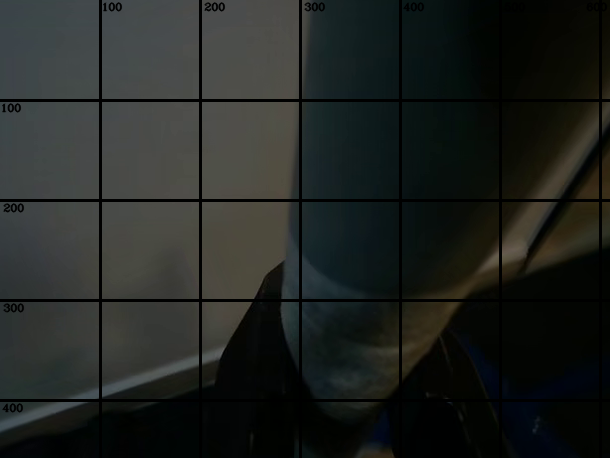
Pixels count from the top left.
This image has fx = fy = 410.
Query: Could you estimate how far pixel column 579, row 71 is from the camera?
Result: 0.034 m
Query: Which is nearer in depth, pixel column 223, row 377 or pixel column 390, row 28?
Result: pixel column 390, row 28
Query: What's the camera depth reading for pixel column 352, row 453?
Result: 0.081 m
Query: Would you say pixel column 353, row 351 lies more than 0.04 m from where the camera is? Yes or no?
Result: yes
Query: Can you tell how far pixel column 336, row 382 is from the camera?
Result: 0.063 m
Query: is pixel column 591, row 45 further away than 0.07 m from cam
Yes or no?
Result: no
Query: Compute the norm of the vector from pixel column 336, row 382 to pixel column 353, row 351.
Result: 0.008 m
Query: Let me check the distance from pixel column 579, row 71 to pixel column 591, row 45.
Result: 0.002 m
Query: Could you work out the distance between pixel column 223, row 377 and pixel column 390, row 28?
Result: 0.056 m
